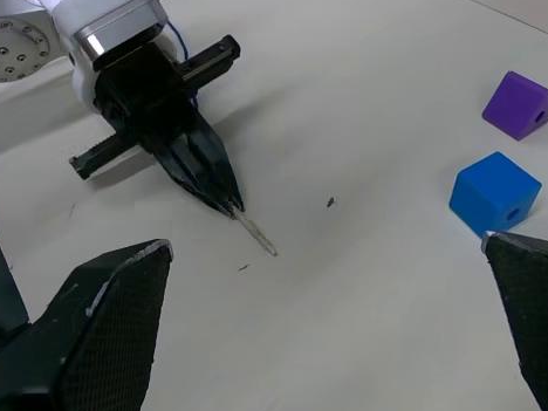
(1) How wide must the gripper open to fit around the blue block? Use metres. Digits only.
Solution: 0.038
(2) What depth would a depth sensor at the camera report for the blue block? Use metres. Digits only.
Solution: 0.222
